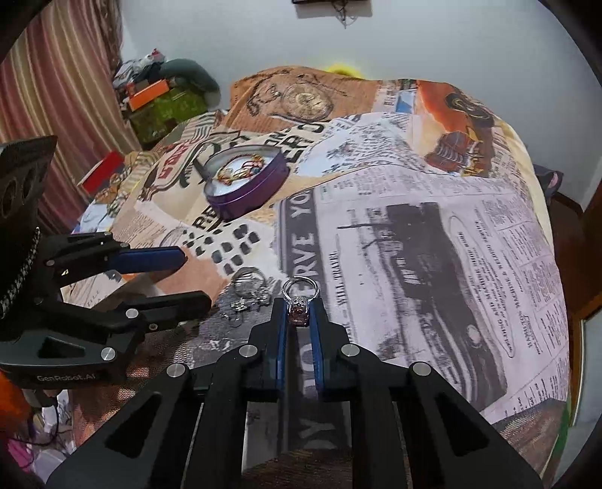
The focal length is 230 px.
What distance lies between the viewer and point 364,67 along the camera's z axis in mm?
957

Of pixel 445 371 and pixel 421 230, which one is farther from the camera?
pixel 421 230

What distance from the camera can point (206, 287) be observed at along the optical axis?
5.85 inches

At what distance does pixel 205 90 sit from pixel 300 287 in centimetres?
182.1

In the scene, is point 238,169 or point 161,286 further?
point 238,169

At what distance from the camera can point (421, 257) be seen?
14.9 centimetres

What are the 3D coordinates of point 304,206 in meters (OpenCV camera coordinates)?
(0.008, -0.033, 0.179)

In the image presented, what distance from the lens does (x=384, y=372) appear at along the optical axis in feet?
0.213

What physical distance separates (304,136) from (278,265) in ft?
0.765

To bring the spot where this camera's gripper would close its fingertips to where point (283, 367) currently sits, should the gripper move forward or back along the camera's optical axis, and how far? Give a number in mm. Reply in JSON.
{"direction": "back", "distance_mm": 55}

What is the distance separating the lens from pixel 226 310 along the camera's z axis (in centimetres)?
13.4

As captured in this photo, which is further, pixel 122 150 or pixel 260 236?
pixel 122 150

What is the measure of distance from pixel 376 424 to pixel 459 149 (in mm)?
444

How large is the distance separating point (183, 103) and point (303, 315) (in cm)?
174.1

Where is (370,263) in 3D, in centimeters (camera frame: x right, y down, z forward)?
(5.0, 1.0, 14.7)

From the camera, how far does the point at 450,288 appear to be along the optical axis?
5.25 inches

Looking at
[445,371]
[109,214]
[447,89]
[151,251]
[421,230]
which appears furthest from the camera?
[109,214]

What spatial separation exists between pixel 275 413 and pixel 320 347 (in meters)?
0.041

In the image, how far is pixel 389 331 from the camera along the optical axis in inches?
4.53

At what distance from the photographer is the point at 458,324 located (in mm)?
114

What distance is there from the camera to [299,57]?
3.364ft

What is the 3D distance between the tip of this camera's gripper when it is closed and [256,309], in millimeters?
23

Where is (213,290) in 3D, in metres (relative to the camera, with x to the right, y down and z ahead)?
(-0.052, 0.027, 0.146)

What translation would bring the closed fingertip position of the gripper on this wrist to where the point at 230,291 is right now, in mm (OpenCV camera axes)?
(-41, -9, 14)

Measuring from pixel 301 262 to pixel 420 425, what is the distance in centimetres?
12.0

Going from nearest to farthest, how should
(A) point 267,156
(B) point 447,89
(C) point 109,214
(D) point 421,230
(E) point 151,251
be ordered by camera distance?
(E) point 151,251
(D) point 421,230
(A) point 267,156
(B) point 447,89
(C) point 109,214

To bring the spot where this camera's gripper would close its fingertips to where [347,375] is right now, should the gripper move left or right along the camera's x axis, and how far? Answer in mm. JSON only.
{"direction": "right", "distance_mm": 17}
